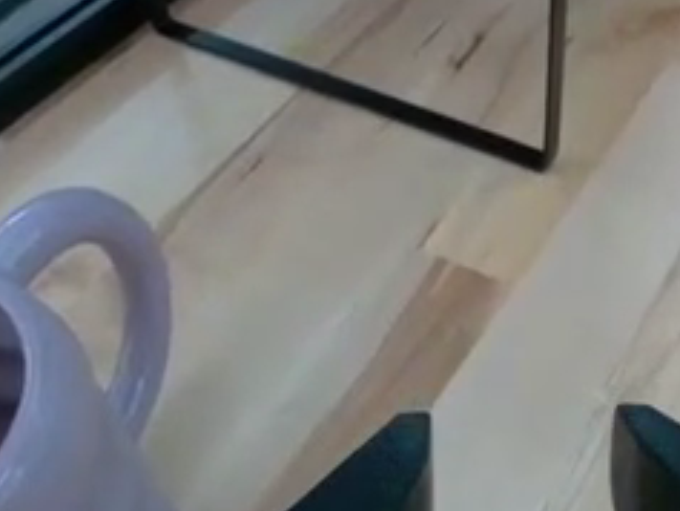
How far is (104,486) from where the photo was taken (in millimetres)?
188

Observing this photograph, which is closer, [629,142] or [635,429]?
[635,429]

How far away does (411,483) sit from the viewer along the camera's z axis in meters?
0.084

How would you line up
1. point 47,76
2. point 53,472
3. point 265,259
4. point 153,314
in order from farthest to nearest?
1. point 47,76
2. point 265,259
3. point 153,314
4. point 53,472

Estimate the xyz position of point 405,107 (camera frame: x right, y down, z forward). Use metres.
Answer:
(0.029, -0.061, 0.390)

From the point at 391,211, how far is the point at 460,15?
0.429 ft

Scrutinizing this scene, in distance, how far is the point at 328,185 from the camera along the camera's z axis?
36.5cm

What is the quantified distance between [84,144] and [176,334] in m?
0.115

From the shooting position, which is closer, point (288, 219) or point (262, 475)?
point (262, 475)

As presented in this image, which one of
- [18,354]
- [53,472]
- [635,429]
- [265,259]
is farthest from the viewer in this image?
[265,259]

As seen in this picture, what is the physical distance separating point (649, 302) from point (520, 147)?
0.088 m

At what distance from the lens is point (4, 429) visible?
22.7 centimetres

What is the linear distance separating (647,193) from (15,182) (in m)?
0.247

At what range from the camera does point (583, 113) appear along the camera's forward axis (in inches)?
14.88

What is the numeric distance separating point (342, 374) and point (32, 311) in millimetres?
129

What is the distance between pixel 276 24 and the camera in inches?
17.45

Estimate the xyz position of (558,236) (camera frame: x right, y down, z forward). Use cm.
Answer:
(8.0, -0.7, 33.3)

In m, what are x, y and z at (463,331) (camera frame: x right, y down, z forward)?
(0.042, 0.026, 0.308)

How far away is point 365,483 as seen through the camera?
8.3cm

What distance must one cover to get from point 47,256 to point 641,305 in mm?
190

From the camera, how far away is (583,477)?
0.873ft

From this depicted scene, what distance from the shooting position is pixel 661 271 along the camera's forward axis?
1.038ft

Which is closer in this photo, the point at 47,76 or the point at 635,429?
the point at 635,429
